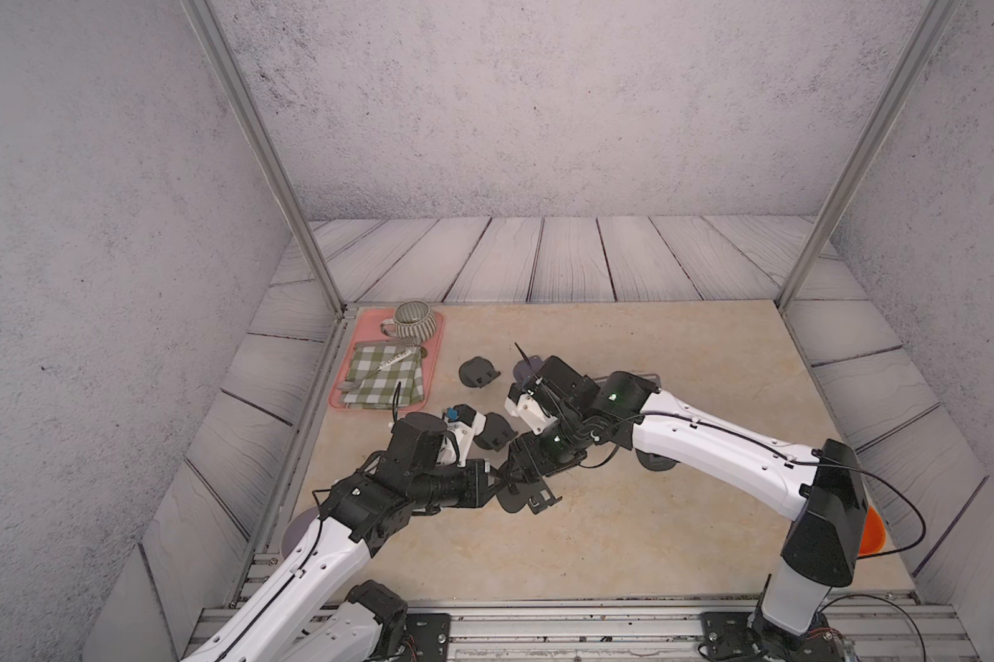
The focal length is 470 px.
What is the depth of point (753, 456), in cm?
47.2
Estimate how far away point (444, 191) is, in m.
1.04
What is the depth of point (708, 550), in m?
0.84
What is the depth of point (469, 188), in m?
1.03
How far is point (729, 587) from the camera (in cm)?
80.2
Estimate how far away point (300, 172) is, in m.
0.99
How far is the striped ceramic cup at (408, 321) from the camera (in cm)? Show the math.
Real size ≈ 13.0 cm
Endpoints: (381, 321), (436, 321)
Size in the image = 436 − 381 = 55 px
Depth = focal length × real size / size in the image = 470 × 13.0 / 55 = 111.1 cm
